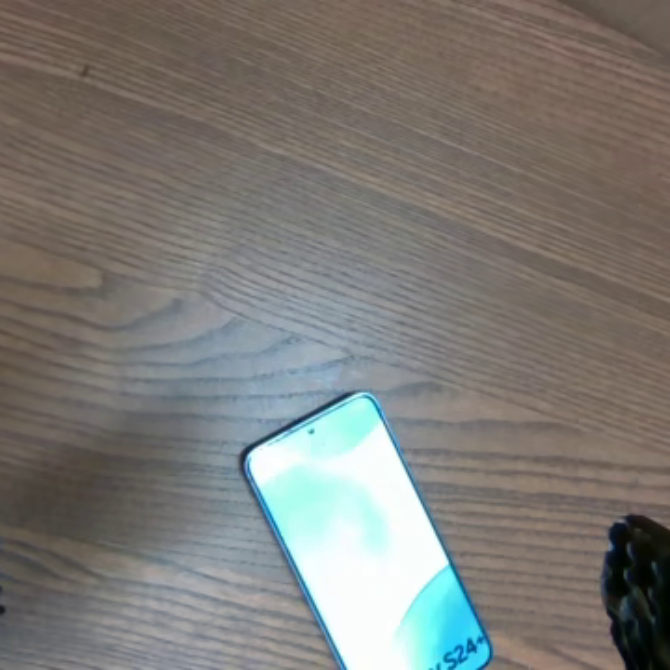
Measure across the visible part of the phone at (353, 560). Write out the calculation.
Actual span ≈ 7.3 cm
Opposite edges: (301, 585), (433, 523)
Span in the image = √((433 − 301)² + (585 − 523)²) = 146 px
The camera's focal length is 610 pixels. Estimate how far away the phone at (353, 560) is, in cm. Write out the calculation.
Depth = focal length × actual span / span in the image = 610 × 7.3 / 146 = 30.5 cm
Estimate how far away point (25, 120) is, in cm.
28.7
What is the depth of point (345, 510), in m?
0.298
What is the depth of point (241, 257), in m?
0.307
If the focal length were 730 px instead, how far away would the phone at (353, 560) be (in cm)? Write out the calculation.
Depth = focal length × actual span / span in the image = 730 × 7.3 / 146 = 36.5 cm
